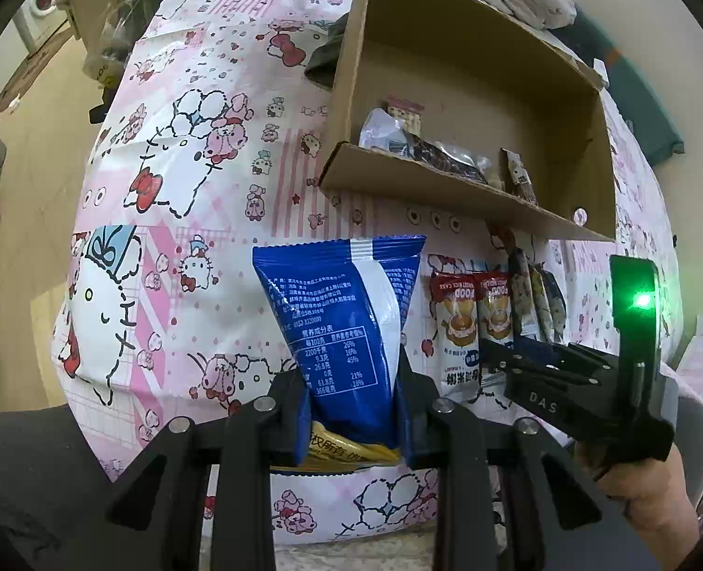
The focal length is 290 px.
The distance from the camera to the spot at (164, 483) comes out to 4.4 cm.
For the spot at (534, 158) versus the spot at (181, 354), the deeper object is the spot at (534, 158).
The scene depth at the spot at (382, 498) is 17.5 cm.
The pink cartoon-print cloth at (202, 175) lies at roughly 18.6 cm from the camera.
